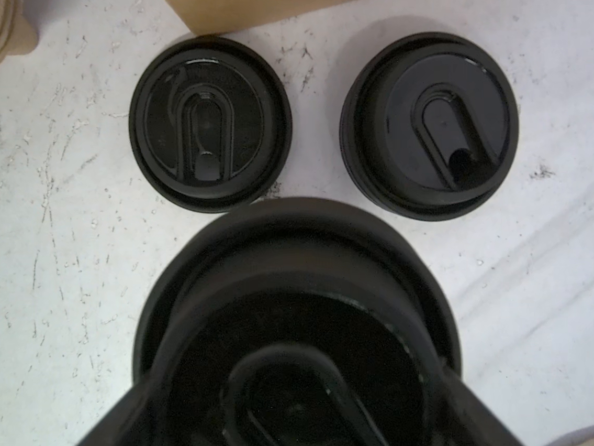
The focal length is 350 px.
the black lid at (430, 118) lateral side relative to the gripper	right
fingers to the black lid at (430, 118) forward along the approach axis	10.2 centimetres
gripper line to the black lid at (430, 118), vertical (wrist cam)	up 3.8 centimetres
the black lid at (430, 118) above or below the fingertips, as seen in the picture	above
